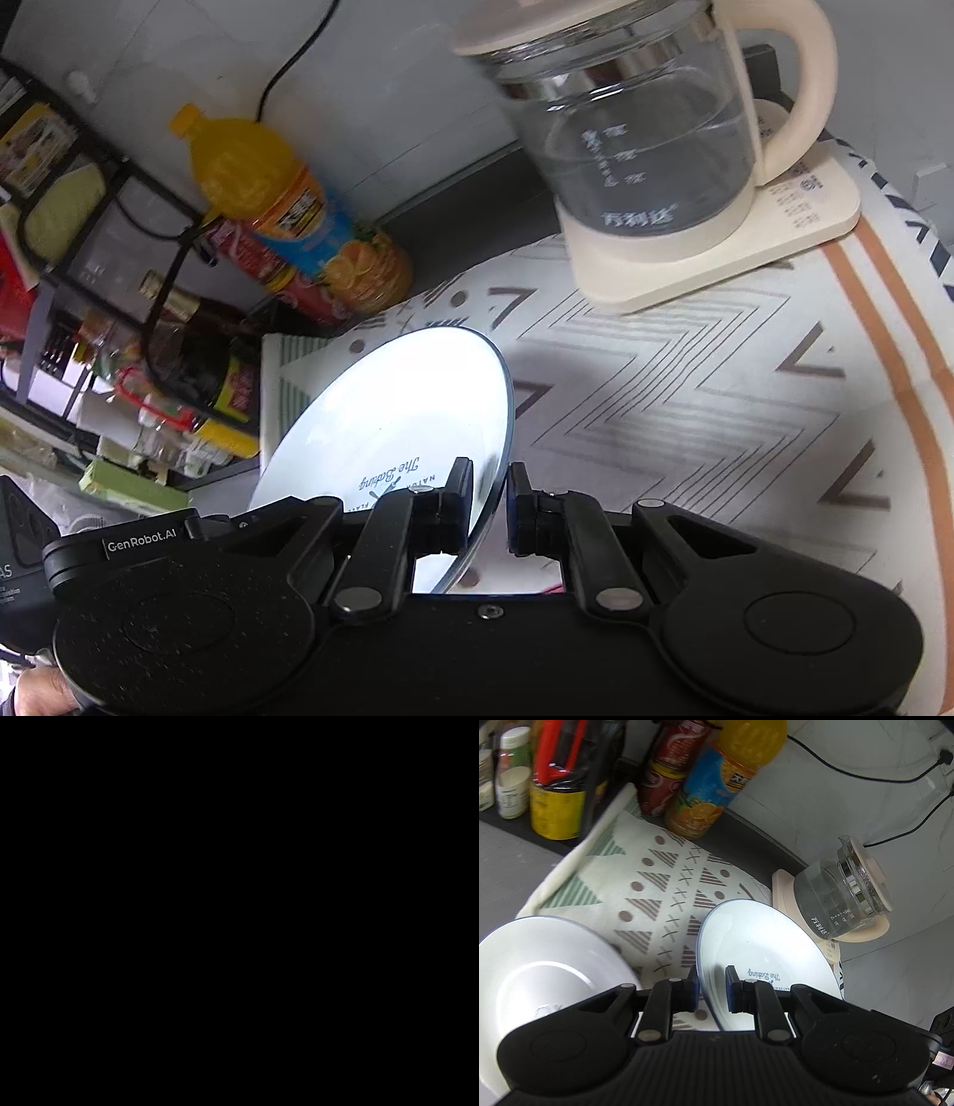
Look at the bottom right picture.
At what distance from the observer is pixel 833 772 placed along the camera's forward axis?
0.888 feet

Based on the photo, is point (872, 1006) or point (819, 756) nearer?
point (819, 756)

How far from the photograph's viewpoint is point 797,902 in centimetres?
36.1

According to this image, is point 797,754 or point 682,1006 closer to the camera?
point 682,1006

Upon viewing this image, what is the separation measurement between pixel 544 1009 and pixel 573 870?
0.15 metres

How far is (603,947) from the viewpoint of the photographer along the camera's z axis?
7.12 inches

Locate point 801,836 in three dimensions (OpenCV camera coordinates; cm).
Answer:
(17.8, -16.9, 40.9)

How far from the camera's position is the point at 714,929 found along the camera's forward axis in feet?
0.59

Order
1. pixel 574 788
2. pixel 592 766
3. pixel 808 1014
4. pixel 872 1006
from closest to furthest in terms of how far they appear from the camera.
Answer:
pixel 808 1014, pixel 592 766, pixel 574 788, pixel 872 1006

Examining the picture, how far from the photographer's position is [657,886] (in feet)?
0.93

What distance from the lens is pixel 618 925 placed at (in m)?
0.24

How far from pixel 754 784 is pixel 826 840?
198 mm

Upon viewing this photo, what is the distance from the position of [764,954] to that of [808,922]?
0.18 metres

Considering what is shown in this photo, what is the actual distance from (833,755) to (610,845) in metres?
0.37

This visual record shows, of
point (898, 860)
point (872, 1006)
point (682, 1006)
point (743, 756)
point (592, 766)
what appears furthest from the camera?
point (872, 1006)

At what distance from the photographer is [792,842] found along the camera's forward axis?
1.402 ft

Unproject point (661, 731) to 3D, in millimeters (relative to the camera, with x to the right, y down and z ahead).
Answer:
(-72, -256, 216)

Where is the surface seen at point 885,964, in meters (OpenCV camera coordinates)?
(0.780, 0.213, 0.766)

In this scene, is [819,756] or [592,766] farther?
[819,756]

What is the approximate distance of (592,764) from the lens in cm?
12.6

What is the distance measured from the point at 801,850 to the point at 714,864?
21.8cm

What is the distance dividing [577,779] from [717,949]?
0.687 ft

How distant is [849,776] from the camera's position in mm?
267
